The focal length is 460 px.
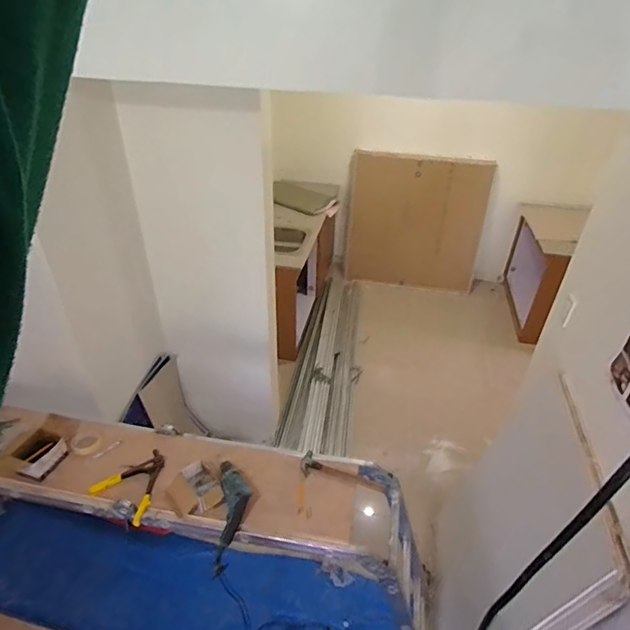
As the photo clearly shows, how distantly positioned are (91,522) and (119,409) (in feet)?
2.490

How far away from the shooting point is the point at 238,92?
1.816m

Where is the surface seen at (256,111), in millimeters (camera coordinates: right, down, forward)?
(-239, -832, 1866)

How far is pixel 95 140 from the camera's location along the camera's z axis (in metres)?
1.778

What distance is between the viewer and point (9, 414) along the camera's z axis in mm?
1827

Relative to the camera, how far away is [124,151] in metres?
1.872

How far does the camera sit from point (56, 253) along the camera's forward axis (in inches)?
70.14

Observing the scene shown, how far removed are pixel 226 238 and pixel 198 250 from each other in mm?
166

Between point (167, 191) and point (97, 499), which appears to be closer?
point (97, 499)

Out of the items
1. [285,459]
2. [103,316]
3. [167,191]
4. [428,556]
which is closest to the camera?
[285,459]

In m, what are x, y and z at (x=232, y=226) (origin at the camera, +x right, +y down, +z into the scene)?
(-0.418, -0.452, 2.326)

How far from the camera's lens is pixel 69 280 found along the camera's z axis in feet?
5.975

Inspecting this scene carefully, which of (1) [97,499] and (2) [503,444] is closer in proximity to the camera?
(1) [97,499]

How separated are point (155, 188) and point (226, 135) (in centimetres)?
44.1

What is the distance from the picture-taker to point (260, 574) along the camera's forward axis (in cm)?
226.3

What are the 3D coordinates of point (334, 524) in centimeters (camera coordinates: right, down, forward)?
(6.6, 69.5, 151.8)

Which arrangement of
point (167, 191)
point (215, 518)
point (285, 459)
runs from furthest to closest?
point (167, 191) → point (285, 459) → point (215, 518)

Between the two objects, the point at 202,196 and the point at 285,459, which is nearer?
the point at 285,459

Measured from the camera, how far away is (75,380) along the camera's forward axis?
1926mm

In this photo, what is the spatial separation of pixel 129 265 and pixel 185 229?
1.349 feet

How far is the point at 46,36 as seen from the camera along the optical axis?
14.4 centimetres

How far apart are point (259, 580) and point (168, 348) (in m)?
1.287

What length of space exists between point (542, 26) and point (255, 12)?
71.9 cm
